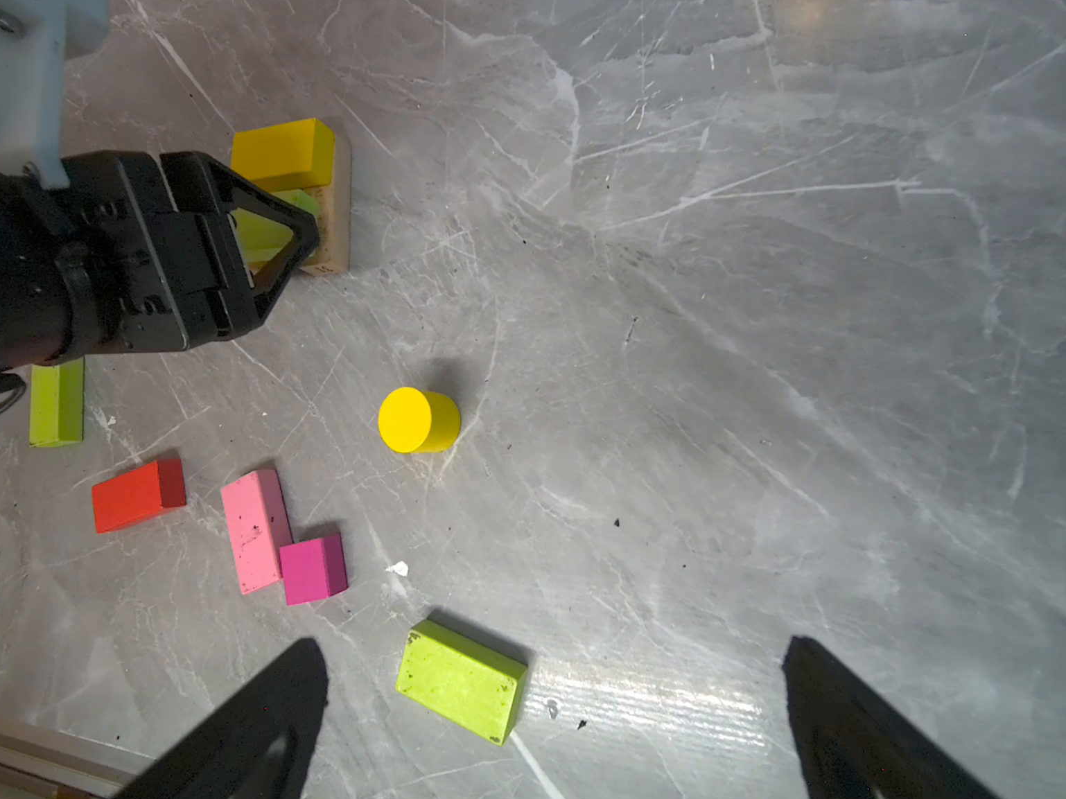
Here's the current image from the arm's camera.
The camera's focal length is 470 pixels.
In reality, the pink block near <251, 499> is 33 mm wide.
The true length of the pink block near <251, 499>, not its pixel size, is 59 mm.
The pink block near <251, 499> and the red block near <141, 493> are 90 mm apart.
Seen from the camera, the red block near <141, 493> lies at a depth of 293 mm.
